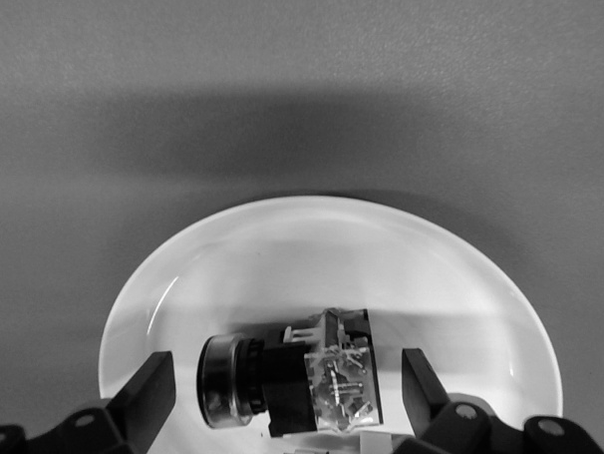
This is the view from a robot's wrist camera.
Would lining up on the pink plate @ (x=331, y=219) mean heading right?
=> yes
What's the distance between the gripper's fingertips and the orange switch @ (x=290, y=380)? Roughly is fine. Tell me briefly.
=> My estimate: 0.03 m.
